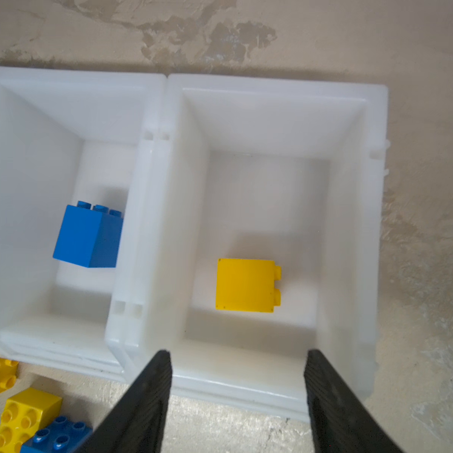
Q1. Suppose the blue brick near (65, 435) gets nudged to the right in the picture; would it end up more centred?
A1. Yes

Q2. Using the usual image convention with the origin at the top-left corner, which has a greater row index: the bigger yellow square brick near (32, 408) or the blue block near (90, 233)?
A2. The bigger yellow square brick

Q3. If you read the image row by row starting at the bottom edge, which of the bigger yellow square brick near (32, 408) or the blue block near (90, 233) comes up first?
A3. The bigger yellow square brick

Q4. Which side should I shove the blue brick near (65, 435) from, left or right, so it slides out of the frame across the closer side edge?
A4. Right

